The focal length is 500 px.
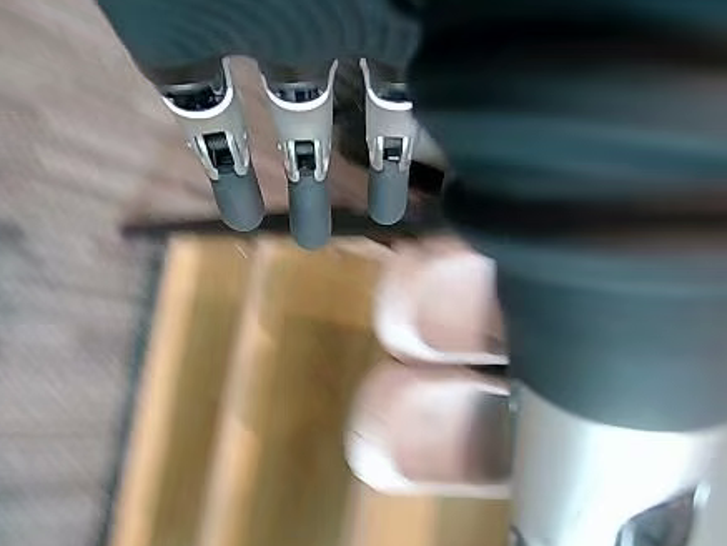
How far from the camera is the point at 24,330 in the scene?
1.819 ft

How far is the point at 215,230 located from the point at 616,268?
1.454 feet

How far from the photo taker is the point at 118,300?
63.5cm

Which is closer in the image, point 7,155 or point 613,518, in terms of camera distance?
point 613,518

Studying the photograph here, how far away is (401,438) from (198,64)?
0.916 ft

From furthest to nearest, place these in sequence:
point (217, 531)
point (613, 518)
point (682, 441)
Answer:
point (217, 531)
point (613, 518)
point (682, 441)

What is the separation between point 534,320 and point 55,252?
2.078ft

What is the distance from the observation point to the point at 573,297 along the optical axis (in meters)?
0.07

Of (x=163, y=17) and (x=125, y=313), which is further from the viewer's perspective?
(x=125, y=313)

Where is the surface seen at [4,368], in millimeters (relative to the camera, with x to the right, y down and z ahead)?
(-409, 108, 540)

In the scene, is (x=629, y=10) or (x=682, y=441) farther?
(x=682, y=441)

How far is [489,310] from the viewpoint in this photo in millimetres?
381

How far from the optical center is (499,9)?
0.183 feet

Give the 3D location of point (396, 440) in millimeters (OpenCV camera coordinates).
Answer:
(21, 105, 311)

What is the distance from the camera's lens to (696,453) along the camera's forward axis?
8.4 centimetres

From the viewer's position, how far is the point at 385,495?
33.4cm

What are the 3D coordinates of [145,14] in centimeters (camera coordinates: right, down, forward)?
(-2.9, -3.4, 6.8)

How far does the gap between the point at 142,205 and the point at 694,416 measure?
0.68m

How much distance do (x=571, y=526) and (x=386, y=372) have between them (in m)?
0.21

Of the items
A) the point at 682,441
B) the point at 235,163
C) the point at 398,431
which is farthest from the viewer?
the point at 398,431

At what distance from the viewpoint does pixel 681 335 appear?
2.73 inches

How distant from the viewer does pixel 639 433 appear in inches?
3.25
